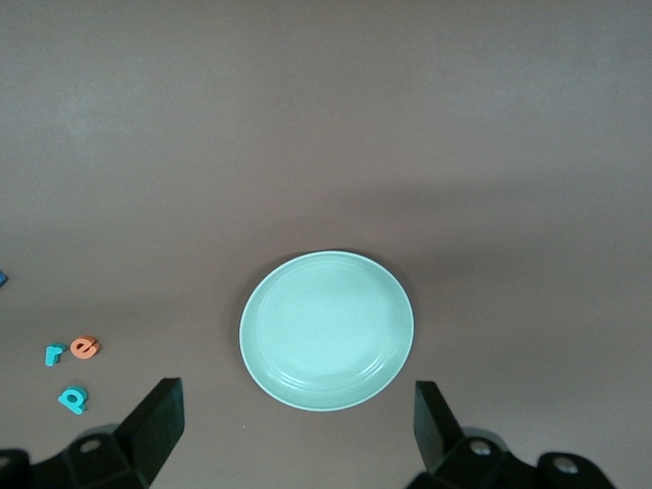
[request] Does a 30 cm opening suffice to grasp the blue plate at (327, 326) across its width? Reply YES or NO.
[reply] YES
